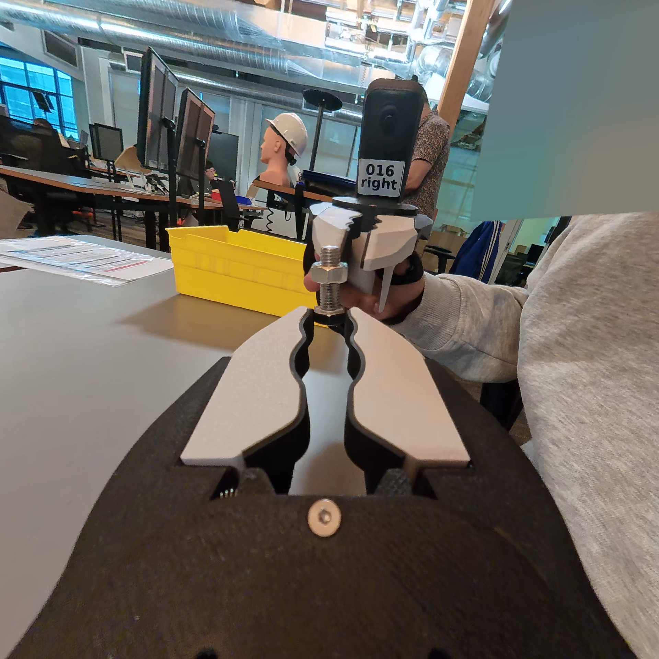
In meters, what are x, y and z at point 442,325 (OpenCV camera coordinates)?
(0.124, -0.005, 0.301)

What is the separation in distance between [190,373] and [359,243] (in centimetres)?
21.2

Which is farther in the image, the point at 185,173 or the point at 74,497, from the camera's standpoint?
the point at 185,173

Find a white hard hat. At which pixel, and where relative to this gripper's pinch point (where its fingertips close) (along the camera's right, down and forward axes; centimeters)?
(291,128), offset (-21.6, -114.1, 144.1)

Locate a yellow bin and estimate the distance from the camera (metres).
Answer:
[235, 267], 0.431 metres

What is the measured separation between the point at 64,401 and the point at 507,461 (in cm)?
29.5

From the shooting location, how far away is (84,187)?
1713 mm

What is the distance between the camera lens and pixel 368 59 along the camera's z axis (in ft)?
12.094

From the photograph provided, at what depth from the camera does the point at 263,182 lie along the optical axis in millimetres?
1626

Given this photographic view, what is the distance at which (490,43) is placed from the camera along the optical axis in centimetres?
238.4

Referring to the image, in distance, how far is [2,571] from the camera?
125mm

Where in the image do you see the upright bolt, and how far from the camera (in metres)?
(328, 285), 0.128 metres

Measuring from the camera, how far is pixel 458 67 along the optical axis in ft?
7.444

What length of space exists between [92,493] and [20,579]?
0.041 m

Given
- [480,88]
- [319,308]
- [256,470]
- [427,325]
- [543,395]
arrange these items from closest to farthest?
1. [256,470]
2. [319,308]
3. [543,395]
4. [427,325]
5. [480,88]

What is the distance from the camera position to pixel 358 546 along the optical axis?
4.6cm

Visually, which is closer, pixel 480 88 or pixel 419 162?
pixel 419 162

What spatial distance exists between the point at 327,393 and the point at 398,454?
0.786ft

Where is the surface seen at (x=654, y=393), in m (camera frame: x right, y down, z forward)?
(0.192, 0.038, 0.163)

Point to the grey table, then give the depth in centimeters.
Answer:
[89,356], 27.4 centimeters

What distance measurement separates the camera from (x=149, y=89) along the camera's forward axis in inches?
33.13
